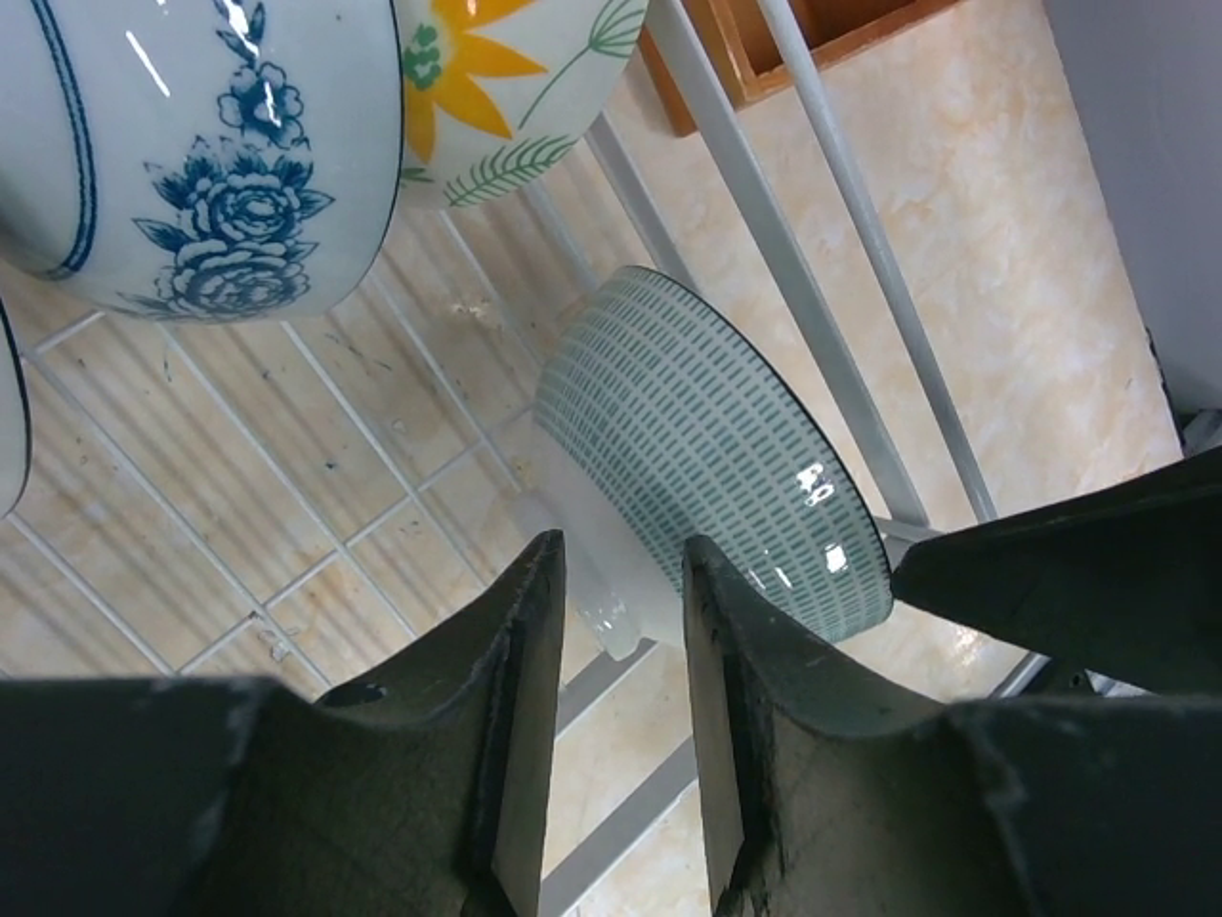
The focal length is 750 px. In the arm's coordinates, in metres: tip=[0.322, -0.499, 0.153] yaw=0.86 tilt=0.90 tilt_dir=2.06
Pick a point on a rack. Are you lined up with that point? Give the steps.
Rack: at (863, 216)
Where the gripper would land if it went straight down: (599, 545)
Error right in the picture ≈ 0.051 m
Error up in the picture ≈ 0.070 m
Picture right, in the arm's axes = (cos(yaw), sin(yaw)) = (cos(0.86), sin(0.86)) = (0.652, 0.758)
Picture up, in the arm's axes = (-sin(yaw), cos(yaw)) = (-0.758, 0.652)
Move = error right × picture right + error up × picture up = 0.051 × (0.652, 0.758) + 0.070 × (-0.758, 0.652) = (-0.020, 0.084) m
Target = tip + move = (0.322, -0.499) + (-0.020, 0.084) = (0.302, -0.415) m
Distance to move = √((-0.020)² + 0.084²) = 0.086 m
Lined up (within 0.02 m)? 0.086 ≥ 0.02, so no
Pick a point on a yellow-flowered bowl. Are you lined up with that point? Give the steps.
Yellow-flowered bowl: at (506, 86)
Where the gripper would land if it went straight down: (599, 545)
Error right in the picture ≈ -0.019 m
Error up in the picture ≈ 0.094 m
Picture right, in the arm's axes = (cos(yaw), sin(yaw)) = (cos(0.86), sin(0.86)) = (0.652, 0.758)
Picture up, in the arm's axes = (-sin(yaw), cos(yaw)) = (-0.758, 0.652)
Move = error right × picture right + error up × picture up = -0.019 × (0.652, 0.758) + 0.094 × (-0.758, 0.652) = (-0.084, 0.047) m
Target = tip + move = (0.322, -0.499) + (-0.084, 0.047) = (0.238, -0.452) m
Distance to move = √((-0.084)² + 0.047²) = 0.096 m
Lined up (within 0.02 m)? 0.096 ≥ 0.02, so no
